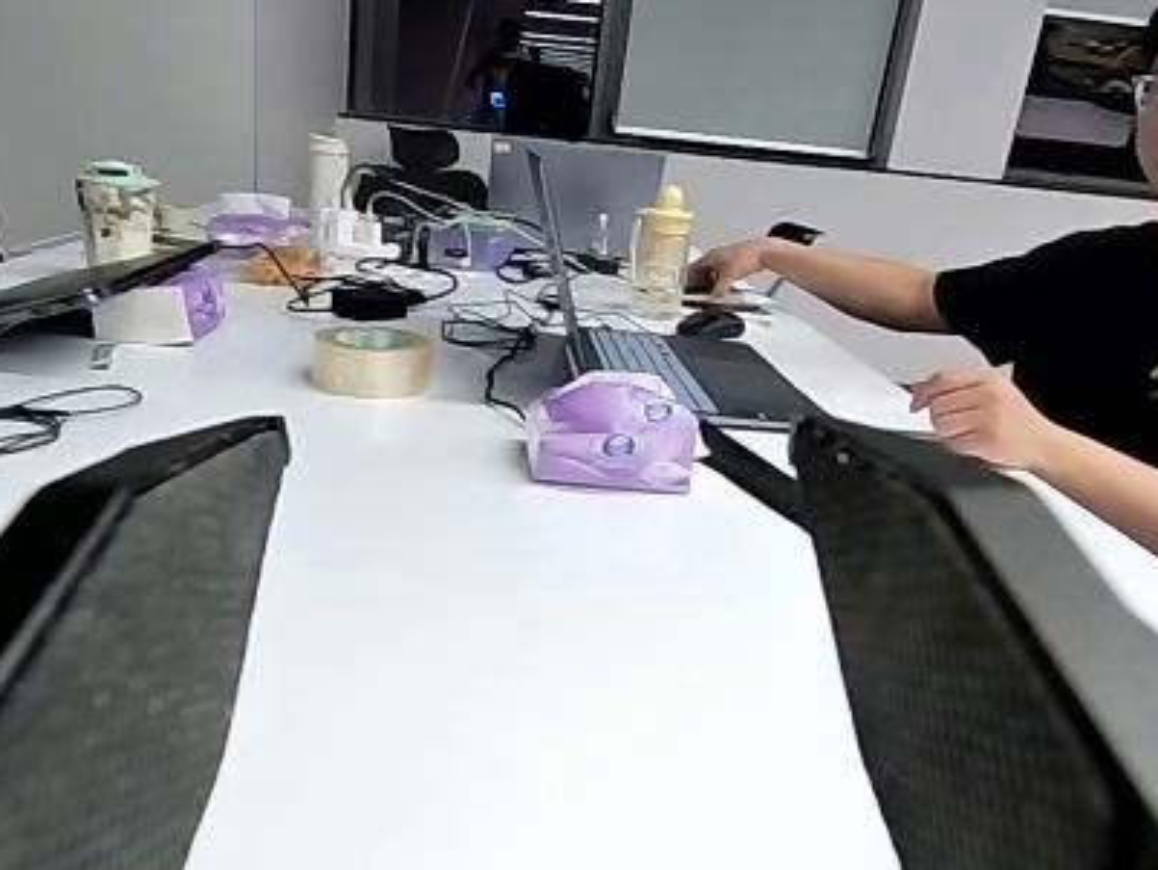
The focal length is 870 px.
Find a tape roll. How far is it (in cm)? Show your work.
Pixel: (365, 362)
Edge pixels: (313, 362), (431, 362)
Apparent size = 431 - 313 = 118 px
Physical size ~ 10.5 cm
Distance from the camera = focal length * physical size / apparent size = 870 * 10.5 / 118 = 77.4 cm
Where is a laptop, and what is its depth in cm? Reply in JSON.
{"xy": [723, 382], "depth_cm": 90.1}
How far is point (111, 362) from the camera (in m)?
0.80
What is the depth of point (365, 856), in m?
0.30
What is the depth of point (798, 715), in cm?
40.6
